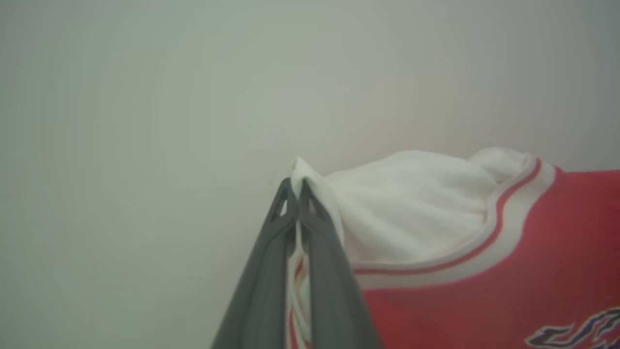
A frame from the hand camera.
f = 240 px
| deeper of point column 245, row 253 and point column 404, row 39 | point column 245, row 253 |
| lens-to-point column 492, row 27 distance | 237 millimetres |
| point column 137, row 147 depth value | 237 millimetres |
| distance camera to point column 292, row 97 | 236 millimetres |
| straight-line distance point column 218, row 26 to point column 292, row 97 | 93 millimetres |
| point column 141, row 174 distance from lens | 245 millimetres |
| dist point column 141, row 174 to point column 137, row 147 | 29 millimetres |
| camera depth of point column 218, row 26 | 219 millimetres |
